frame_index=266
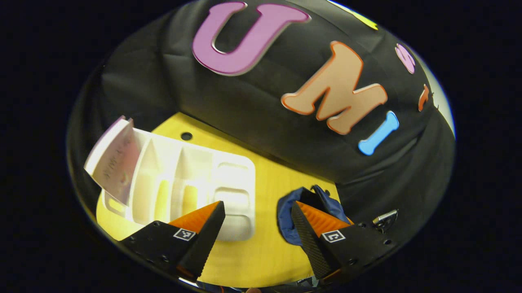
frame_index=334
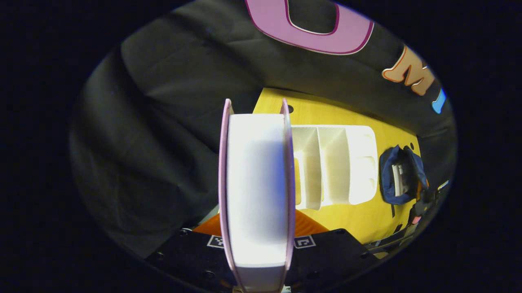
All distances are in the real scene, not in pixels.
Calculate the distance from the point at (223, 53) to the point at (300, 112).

40.2 cm or so.

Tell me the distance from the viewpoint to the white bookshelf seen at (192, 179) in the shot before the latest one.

I'd say 37.1 cm.

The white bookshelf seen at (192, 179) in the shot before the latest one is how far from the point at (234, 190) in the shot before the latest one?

I get 17.3 cm.

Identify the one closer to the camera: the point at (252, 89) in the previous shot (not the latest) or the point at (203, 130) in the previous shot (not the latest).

Closer: the point at (252, 89) in the previous shot (not the latest)

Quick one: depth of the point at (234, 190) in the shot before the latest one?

Approximately 30.5 cm.

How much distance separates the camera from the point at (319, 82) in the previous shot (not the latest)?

I'd say 27.1 cm.

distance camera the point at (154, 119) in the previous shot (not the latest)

43.9 cm or so.

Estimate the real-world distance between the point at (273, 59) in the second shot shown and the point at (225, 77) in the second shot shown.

Around 19.4 cm.

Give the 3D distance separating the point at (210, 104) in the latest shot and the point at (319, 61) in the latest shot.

Approximately 44.0 cm.

